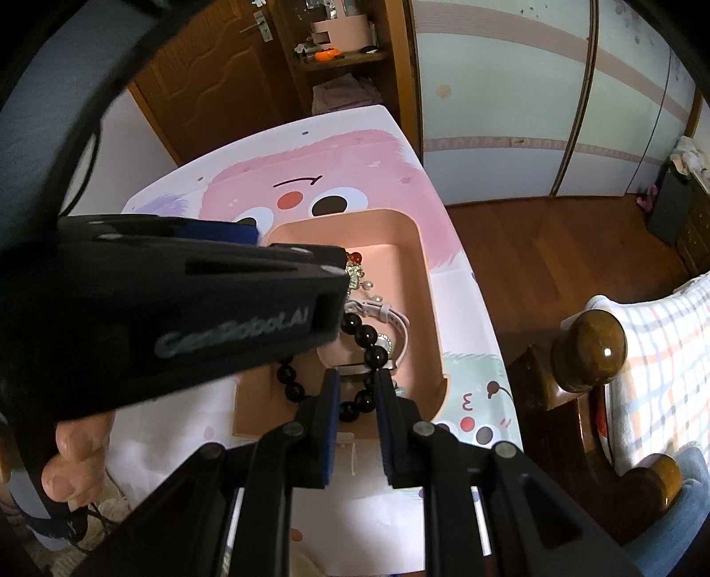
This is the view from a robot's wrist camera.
distance the point at (240, 416) to the point at (146, 410) (cm) = 16.5
point-to-point distance the point at (522, 286)–the point at (550, 162) (cm) = 63.5
distance the point at (432, 77) to the point at (462, 372) (cm) = 87.2
depth at the point at (240, 416) (cm) = 15.0
closer: the point at (332, 239) or the point at (432, 77) = point at (332, 239)
excess range of the point at (550, 162) relative to the point at (146, 410) (cm) = 66.5
